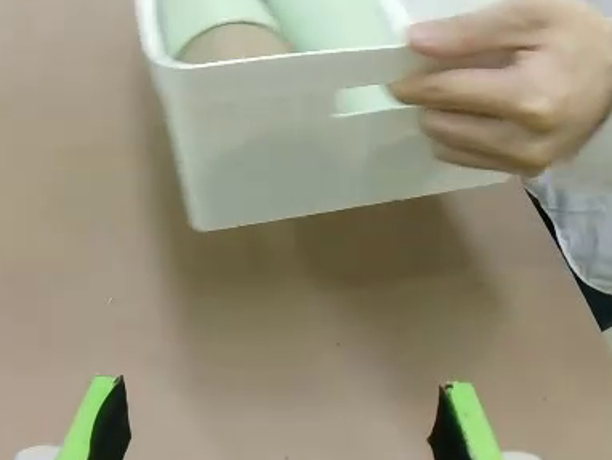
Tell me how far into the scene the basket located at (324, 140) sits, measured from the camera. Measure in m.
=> The basket located at (324, 140) sits about 0.291 metres away.
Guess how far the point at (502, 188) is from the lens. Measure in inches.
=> Approximately 23.4 inches.
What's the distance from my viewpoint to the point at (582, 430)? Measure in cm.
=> I'd say 44.3 centimetres.
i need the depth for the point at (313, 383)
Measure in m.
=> I'd say 0.442 metres.
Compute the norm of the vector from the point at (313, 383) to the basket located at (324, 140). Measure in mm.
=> About 224 millimetres.
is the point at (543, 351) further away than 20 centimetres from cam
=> yes
